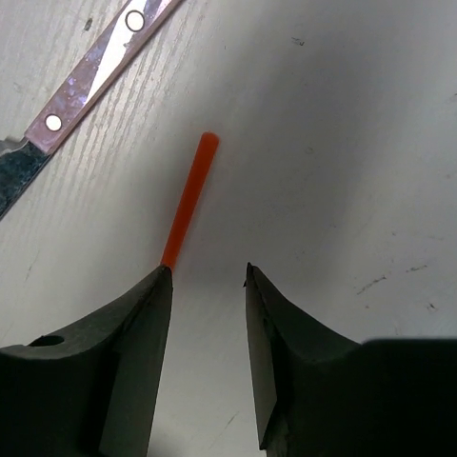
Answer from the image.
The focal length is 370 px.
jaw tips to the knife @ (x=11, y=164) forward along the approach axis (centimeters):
3.2
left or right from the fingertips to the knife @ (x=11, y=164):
left
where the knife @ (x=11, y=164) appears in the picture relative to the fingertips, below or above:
above
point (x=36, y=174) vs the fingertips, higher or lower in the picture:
higher
